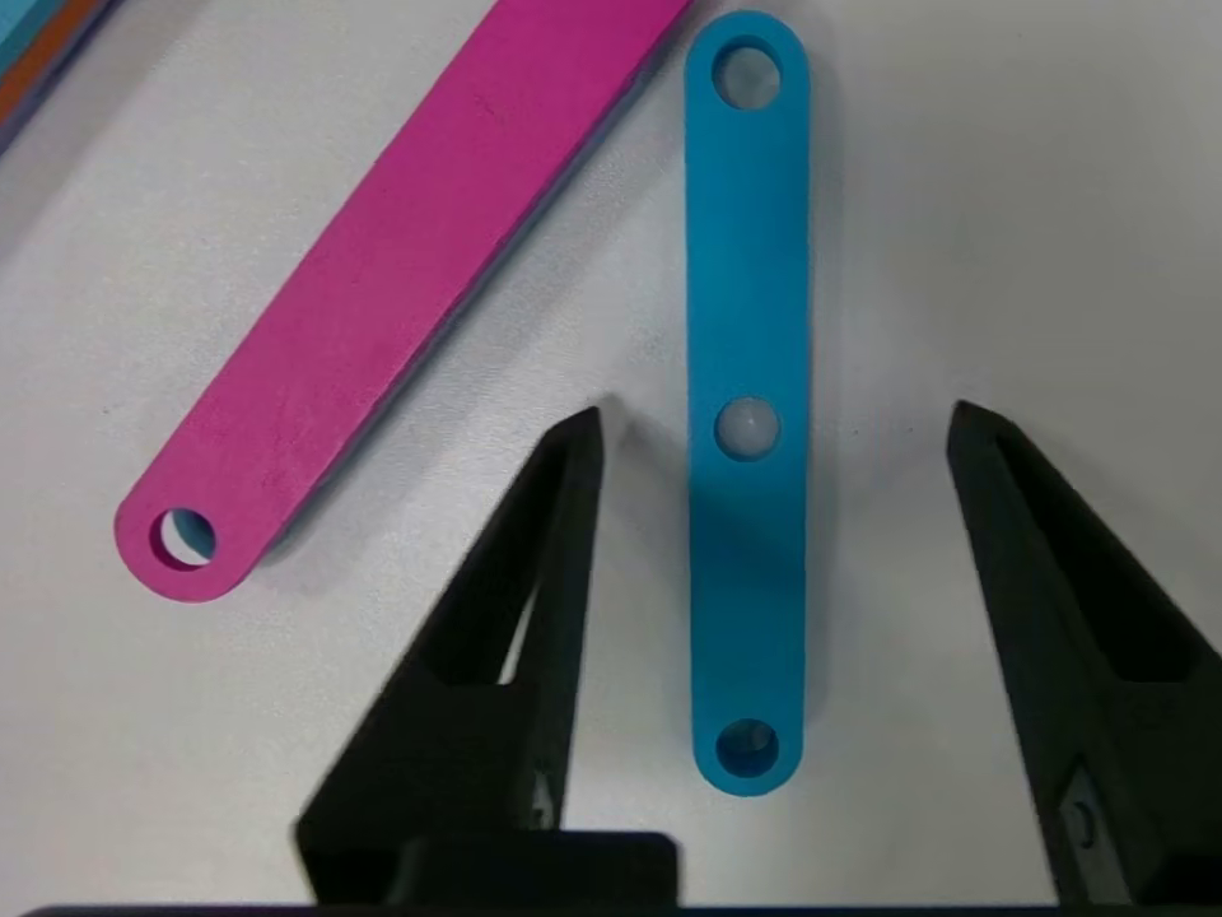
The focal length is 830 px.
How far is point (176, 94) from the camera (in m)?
0.123
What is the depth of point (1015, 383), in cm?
13.3
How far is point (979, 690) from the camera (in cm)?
14.0
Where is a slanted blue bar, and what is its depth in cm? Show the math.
Location: (746, 382)
Edge pixels: (688, 404), (810, 404)
Size in pixels = 810 - 688 = 122 px
Physical size ≈ 1.8 cm
Depth = focal length * physical size / size in pixels = 830 * 1.8 / 122 = 12.2 cm
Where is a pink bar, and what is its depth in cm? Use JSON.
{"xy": [400, 293], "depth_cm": 11.6}
